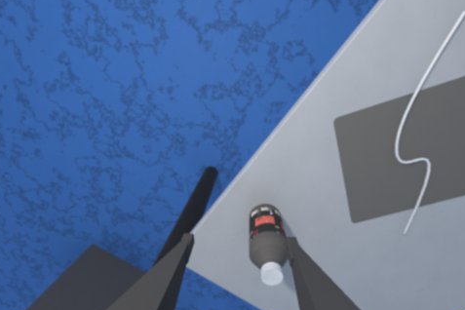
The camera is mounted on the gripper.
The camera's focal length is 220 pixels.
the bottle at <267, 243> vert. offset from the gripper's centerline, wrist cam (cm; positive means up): -11.0
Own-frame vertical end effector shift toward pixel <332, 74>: up
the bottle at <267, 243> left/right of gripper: right
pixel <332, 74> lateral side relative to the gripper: right
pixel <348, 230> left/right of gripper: right
